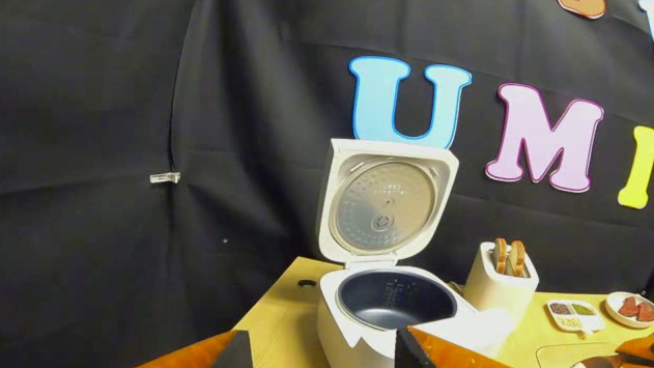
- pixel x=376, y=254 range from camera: 61.1 centimeters
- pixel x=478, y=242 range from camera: 87.9 centimeters
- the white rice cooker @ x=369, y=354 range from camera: 34.0 centimeters
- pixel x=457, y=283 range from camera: 91.1 centimeters
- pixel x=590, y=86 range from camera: 70.4 centimeters
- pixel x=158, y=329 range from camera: 86.8 centimeters
